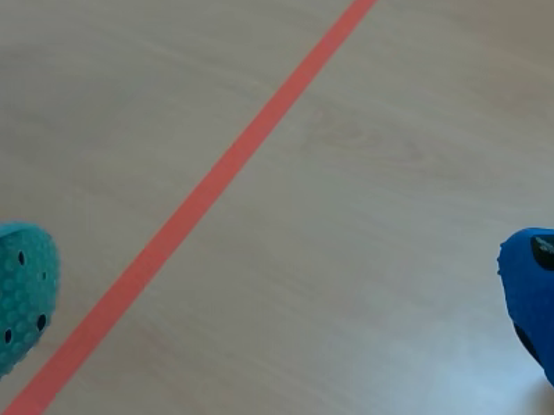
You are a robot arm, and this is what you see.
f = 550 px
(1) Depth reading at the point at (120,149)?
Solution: ~45.8 centimetres.
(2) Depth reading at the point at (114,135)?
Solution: ~46.7 centimetres.
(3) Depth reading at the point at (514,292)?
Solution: ~10.8 centimetres.
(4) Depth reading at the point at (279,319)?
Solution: ~36.7 centimetres.
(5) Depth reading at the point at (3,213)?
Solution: ~42.7 centimetres.
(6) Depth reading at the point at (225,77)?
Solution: ~50.2 centimetres.
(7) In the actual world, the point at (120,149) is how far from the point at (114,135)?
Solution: ~1.6 centimetres.
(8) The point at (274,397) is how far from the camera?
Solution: ~33.8 centimetres.
